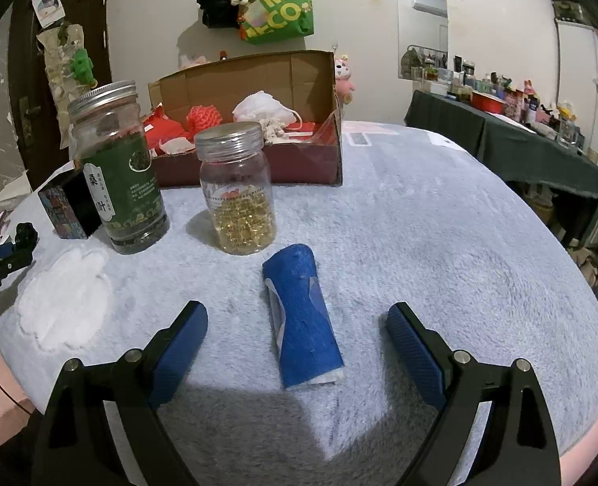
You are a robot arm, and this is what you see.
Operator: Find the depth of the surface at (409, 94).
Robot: 1048 mm
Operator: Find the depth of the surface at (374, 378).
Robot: 92 mm
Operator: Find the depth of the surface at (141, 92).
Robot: 1097 mm
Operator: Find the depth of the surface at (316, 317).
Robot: 103 mm
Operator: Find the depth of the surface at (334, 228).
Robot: 174 mm
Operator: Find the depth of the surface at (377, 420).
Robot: 77 mm
